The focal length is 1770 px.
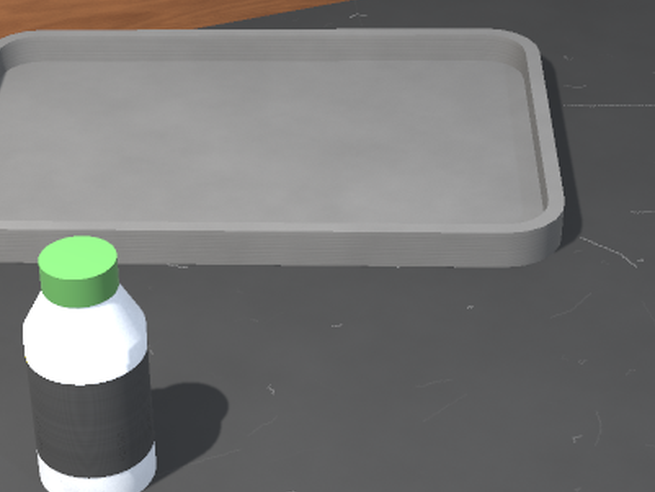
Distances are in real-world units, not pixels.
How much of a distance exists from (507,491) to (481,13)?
1.410ft

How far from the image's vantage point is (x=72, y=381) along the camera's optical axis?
67.0 cm

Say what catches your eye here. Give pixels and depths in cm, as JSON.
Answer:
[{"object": "tray", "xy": [255, 149], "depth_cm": 93.6}, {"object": "bottle", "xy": [89, 376], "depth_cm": 66.9}]

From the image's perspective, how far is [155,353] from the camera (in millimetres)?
791

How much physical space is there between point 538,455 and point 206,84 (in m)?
0.352

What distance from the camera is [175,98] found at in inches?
38.68

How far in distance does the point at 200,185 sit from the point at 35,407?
0.239 meters

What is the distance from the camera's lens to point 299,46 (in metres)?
1.014

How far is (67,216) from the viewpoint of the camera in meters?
0.881

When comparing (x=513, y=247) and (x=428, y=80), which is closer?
(x=513, y=247)

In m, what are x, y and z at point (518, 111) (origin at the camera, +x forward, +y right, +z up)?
(0.967, 0.102, 0.072)

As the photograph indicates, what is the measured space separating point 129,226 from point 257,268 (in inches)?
2.53

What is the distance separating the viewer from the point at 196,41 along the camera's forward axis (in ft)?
3.323

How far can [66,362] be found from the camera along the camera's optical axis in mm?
666

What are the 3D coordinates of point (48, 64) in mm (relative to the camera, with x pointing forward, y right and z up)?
(1018, -161, 105)

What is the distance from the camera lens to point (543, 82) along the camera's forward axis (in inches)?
37.80
